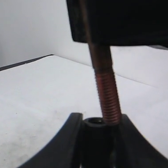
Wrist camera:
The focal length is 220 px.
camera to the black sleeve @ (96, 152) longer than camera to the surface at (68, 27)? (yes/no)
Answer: no
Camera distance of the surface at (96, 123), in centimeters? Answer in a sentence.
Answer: The surface at (96, 123) is at a depth of 11.4 centimeters.
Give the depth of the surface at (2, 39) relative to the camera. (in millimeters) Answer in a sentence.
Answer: The camera sees the surface at (2, 39) at a depth of 1117 millimeters.
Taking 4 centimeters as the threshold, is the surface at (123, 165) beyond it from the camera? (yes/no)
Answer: yes
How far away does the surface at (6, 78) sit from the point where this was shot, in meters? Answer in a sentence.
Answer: In camera coordinates, the surface at (6, 78) has a depth of 0.687 meters.
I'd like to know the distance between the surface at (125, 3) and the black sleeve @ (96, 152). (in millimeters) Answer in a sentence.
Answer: In the real scene, the surface at (125, 3) and the black sleeve @ (96, 152) are separated by 69 millimeters, point to point.
